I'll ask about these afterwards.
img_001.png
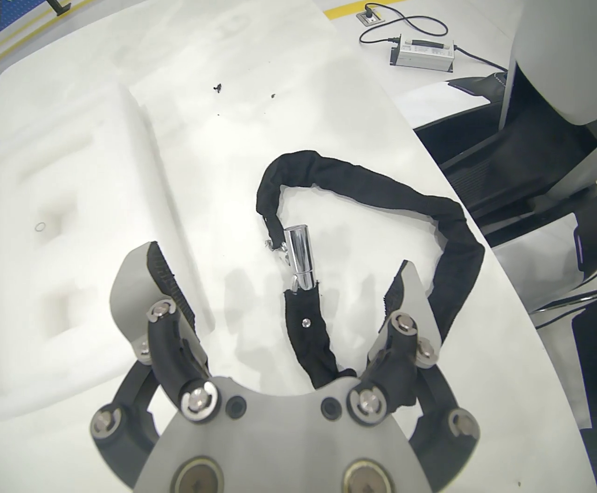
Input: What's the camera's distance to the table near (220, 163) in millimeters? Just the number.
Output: 240
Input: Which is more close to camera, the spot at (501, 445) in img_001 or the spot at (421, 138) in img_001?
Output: spot at (501, 445) in img_001
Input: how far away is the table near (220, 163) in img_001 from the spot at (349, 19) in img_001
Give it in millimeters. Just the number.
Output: 1505
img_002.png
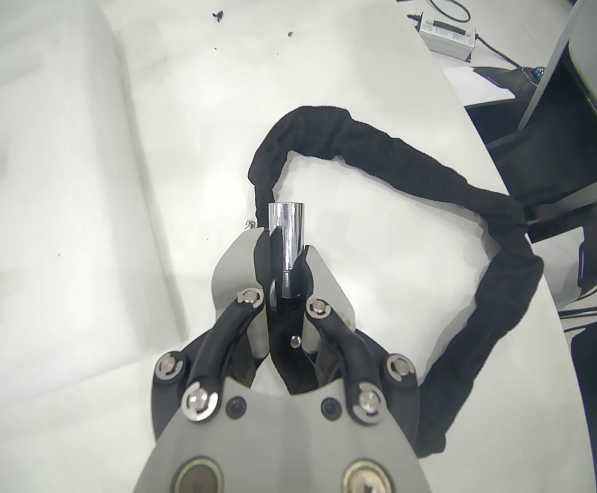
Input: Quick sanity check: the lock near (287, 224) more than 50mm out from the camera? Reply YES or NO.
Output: YES
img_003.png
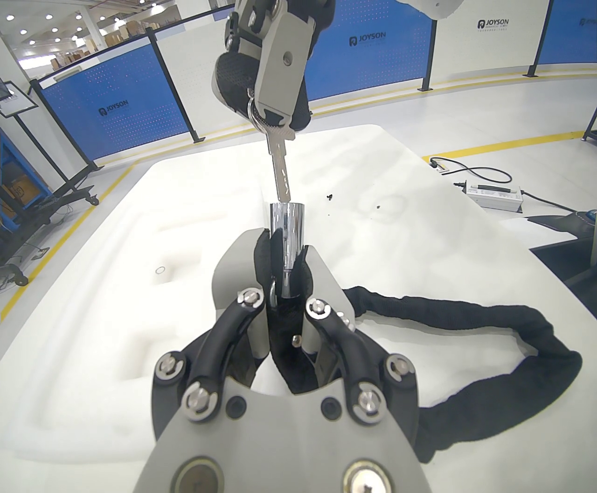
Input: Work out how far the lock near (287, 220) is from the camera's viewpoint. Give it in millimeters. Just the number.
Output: 118
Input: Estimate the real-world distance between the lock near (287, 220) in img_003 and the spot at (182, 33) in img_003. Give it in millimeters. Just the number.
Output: 3070
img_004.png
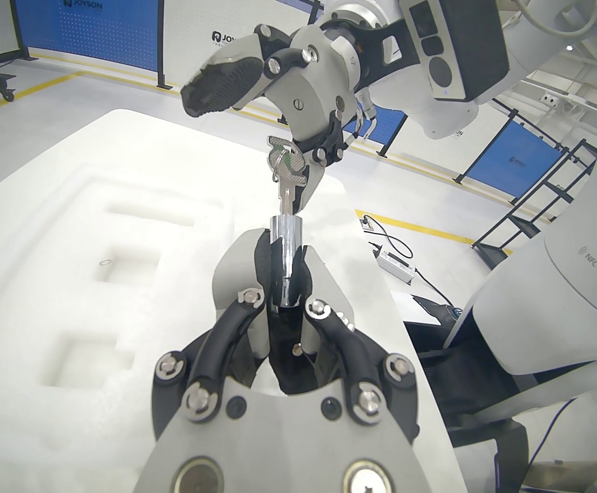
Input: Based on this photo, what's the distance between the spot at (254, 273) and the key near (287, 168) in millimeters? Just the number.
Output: 67
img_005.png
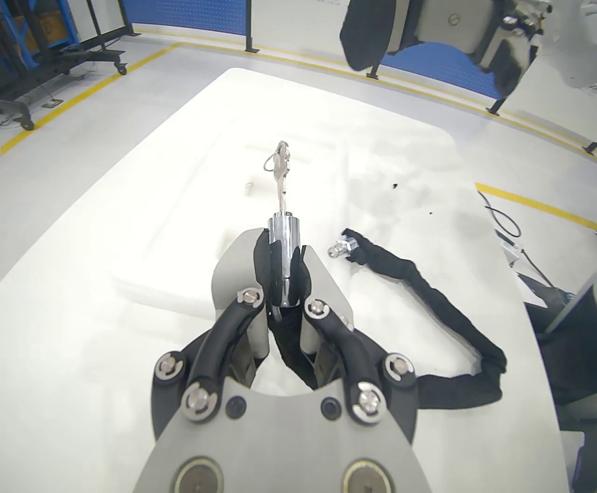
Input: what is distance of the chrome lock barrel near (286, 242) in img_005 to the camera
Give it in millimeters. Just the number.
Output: 119
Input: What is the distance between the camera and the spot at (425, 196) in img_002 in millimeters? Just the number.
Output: 149
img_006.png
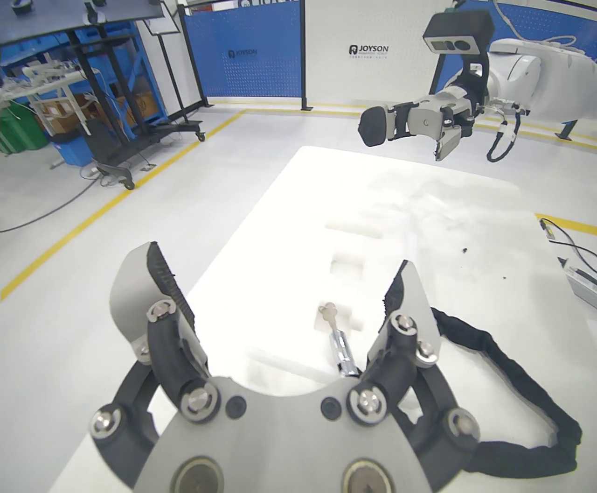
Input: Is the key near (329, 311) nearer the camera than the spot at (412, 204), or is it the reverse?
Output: key near (329, 311)
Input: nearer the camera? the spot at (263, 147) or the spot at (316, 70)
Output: spot at (263, 147)
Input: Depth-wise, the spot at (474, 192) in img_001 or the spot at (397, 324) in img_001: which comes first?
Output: spot at (397, 324) in img_001
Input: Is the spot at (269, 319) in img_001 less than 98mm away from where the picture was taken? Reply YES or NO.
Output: NO
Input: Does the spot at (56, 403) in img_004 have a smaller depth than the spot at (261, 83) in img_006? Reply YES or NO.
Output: YES
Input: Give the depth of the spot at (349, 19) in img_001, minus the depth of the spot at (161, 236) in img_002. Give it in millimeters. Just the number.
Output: 965
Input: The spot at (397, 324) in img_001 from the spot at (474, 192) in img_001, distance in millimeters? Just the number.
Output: 595
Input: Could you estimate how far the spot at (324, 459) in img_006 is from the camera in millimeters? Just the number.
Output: 50
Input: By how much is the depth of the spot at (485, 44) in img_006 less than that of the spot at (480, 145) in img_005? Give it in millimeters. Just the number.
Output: 1647
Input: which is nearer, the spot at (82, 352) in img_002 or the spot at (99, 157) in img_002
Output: spot at (82, 352) in img_002
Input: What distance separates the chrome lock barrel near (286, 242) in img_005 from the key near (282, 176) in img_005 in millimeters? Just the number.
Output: 39
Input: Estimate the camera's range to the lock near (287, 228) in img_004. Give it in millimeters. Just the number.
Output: 123
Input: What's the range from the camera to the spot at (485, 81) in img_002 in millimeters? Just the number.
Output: 456
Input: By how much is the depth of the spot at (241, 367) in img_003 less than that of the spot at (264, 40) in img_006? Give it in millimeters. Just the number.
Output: 2322
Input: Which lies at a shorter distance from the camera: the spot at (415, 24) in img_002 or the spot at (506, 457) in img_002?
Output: spot at (506, 457) in img_002
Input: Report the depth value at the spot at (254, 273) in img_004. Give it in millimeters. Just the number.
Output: 100
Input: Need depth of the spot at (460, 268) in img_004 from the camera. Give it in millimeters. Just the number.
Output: 1728
